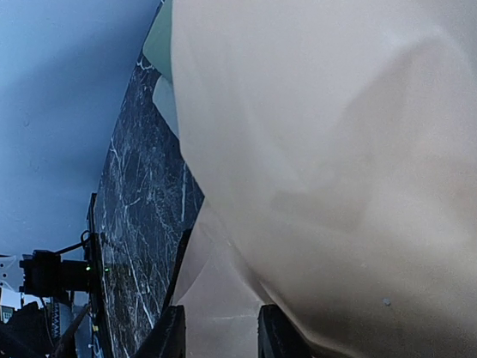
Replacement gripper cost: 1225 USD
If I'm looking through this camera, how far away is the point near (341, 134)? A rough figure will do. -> 10 cm.
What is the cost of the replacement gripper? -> 1225 USD
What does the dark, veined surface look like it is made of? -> Marble or a marble-like material
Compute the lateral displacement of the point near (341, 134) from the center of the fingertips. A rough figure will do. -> Right: 4 cm.
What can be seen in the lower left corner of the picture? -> It is some black equipment with cables and small green lights.
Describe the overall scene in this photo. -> A large, smooth tan sheet or bag fills much of the right side, close to the camera. Behind it is a dark surface with pale, marble-like veins, next to a bluish wall or backdrop. Black gripper fingertips show at the bottom edge, and some black equipment with cables sits at the lower left.
